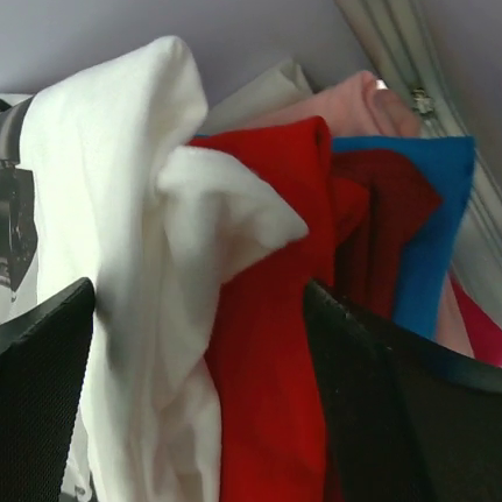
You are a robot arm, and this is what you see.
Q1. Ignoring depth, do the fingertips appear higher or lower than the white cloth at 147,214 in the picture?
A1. In the picture, the fingertips appear lower than the white cloth at 147,214.

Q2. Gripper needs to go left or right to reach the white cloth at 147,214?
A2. For the white cloth at 147,214, it's left.

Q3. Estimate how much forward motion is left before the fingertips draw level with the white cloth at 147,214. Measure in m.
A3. Roughly 0.011 m.

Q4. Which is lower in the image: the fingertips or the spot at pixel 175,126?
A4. In the image, the fingertips appear lower than the spot at pixel 175,126.

